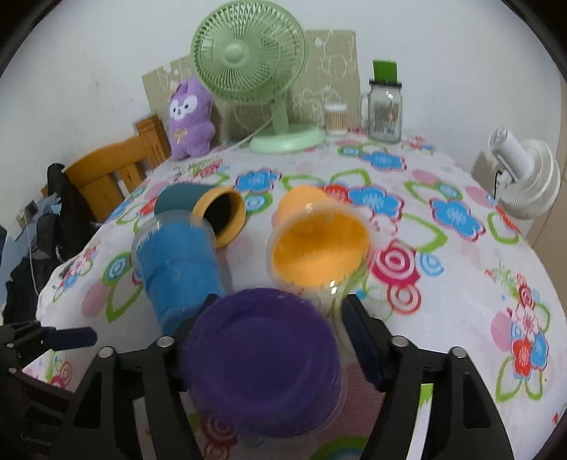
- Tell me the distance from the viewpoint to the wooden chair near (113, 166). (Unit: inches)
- 22.1 in
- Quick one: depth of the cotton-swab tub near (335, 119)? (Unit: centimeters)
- 43.1 cm
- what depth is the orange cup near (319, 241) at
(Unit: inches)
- 6.0 in
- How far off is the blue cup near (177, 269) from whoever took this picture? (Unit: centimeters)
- 12.7 cm
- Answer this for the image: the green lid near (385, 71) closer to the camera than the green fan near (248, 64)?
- no
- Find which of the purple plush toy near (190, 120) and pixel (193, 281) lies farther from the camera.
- the purple plush toy near (190, 120)
